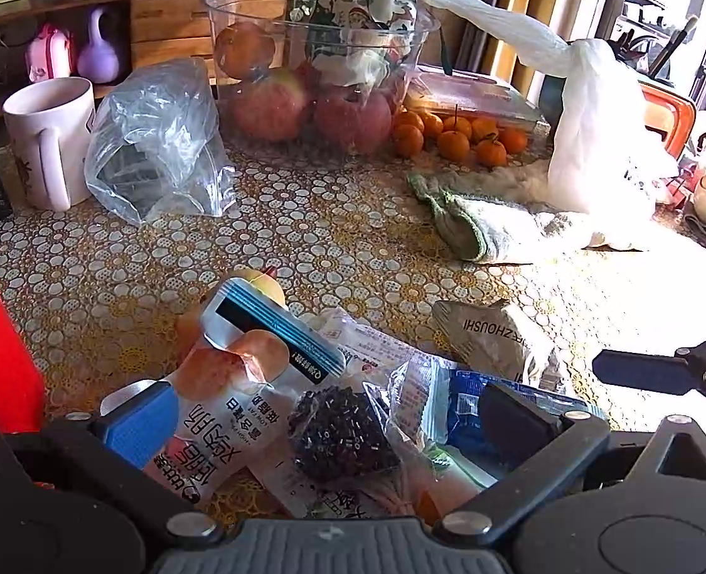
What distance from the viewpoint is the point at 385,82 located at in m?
0.423

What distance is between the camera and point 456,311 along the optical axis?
278mm

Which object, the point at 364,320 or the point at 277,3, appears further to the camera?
the point at 277,3

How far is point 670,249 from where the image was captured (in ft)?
1.501

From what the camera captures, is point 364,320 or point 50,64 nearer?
point 364,320

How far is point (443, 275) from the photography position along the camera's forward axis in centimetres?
35.7

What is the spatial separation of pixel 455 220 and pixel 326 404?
0.789ft

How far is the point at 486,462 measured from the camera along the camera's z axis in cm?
19.0

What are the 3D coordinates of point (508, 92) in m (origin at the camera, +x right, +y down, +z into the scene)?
(0.207, -0.252, 0.557)

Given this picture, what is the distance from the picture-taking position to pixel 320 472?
17.8 centimetres

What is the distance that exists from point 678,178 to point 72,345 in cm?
71.7

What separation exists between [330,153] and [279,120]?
0.062 meters

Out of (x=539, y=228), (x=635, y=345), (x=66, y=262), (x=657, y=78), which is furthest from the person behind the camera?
(x=657, y=78)

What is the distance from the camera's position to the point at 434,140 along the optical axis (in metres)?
0.515

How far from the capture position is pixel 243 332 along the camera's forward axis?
8.69 inches

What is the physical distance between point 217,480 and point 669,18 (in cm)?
236.8

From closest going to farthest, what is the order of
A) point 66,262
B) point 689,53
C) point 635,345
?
point 66,262 → point 635,345 → point 689,53

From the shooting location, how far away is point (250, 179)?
0.410 m

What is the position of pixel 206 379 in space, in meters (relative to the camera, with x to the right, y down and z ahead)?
(-0.069, 0.044, 0.214)

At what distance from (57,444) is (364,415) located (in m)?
0.134

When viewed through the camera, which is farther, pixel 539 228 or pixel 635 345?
pixel 539 228

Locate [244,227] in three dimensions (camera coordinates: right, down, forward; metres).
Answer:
(-0.085, -0.047, 0.361)

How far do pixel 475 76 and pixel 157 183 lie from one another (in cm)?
45.0
